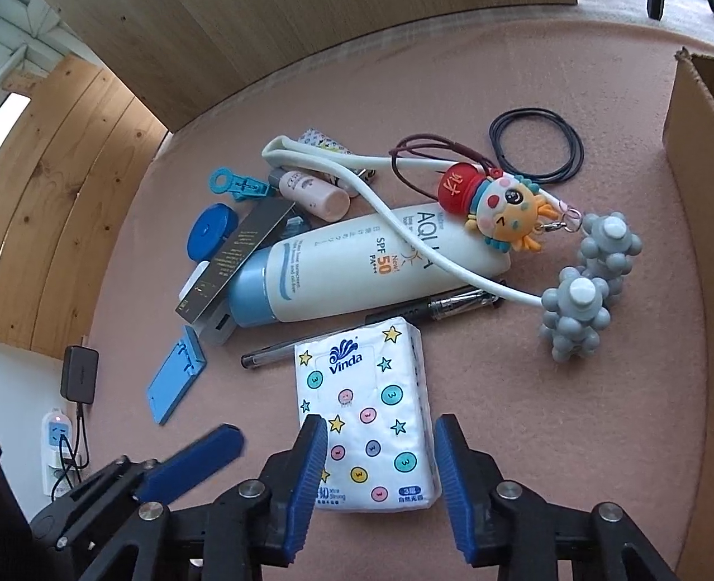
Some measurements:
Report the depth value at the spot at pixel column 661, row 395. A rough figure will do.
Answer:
Approximately 9 cm.
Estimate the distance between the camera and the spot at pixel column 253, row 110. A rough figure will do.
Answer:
It's about 32 cm away.
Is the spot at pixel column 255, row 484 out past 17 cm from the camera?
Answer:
No
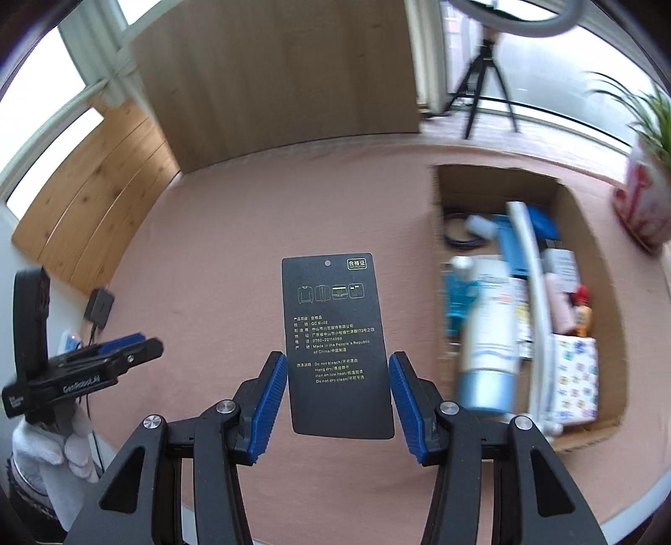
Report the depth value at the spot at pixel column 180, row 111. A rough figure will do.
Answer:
Approximately 37 cm.
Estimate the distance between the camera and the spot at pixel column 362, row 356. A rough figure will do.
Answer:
It's about 12 cm away.
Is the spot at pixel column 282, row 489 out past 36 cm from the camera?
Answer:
No
